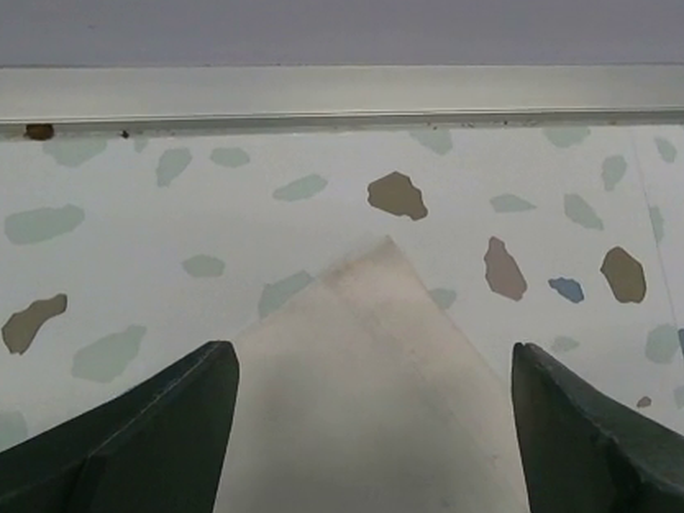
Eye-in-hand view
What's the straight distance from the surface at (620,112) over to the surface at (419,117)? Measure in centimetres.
about 7 centimetres

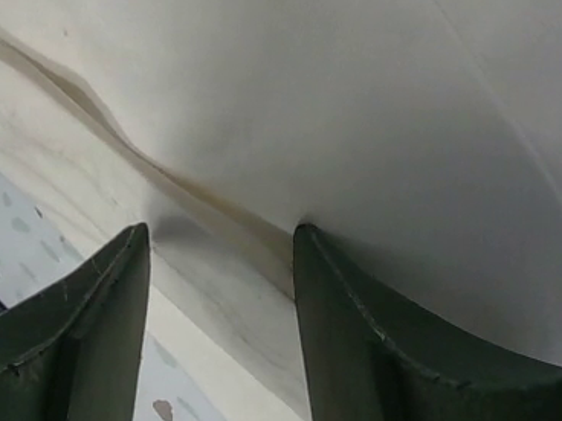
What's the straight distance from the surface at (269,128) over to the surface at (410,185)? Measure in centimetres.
about 3 centimetres

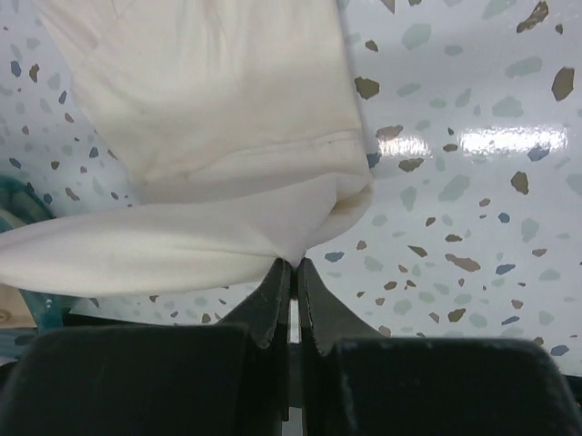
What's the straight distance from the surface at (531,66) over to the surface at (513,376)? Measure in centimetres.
about 27 centimetres

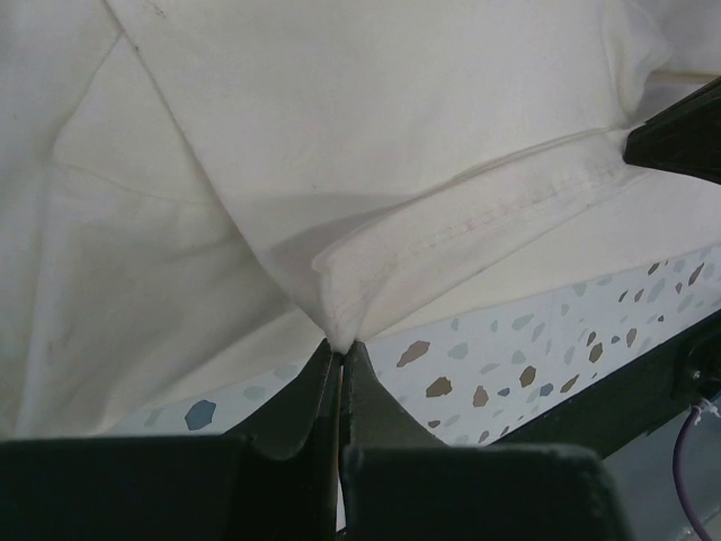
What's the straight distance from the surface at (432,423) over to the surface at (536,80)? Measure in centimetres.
about 19 centimetres

